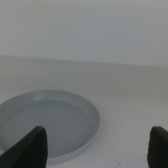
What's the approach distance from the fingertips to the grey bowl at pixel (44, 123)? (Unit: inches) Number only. 9.3
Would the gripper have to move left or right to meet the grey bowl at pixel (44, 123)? left
